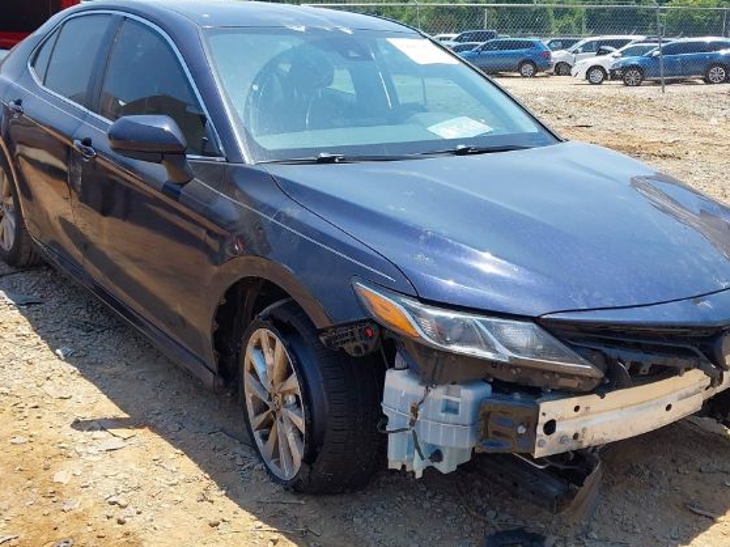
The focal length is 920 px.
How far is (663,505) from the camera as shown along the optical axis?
11.1 ft

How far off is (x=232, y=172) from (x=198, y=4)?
1.34 meters

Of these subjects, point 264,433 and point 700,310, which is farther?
point 264,433

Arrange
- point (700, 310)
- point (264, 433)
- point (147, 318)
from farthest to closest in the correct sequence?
1. point (147, 318)
2. point (264, 433)
3. point (700, 310)

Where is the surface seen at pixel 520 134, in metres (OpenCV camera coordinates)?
(0.72, -0.65, 4.29)

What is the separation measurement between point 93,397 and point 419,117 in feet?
6.47

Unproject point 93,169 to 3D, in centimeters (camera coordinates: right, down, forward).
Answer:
(-127, -49, 435)

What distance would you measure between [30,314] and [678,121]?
1240cm

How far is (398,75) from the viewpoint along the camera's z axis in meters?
4.28

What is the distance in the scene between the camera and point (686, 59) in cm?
2815

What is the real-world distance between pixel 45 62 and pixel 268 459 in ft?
9.82

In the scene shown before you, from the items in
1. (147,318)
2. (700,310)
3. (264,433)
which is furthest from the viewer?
(147,318)

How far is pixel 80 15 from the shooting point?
16.8 feet

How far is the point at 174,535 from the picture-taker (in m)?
3.17

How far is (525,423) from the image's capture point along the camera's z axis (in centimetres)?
274

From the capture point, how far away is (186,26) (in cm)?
409

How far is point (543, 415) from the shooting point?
2741 mm

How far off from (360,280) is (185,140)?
1.18 metres

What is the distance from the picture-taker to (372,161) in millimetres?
3673

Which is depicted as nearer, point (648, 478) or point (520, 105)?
point (648, 478)

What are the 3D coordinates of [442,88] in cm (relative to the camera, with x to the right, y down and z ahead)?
(37, -87, 438)

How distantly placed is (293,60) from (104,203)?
1.11m

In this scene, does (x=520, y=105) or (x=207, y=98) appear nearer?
(x=207, y=98)
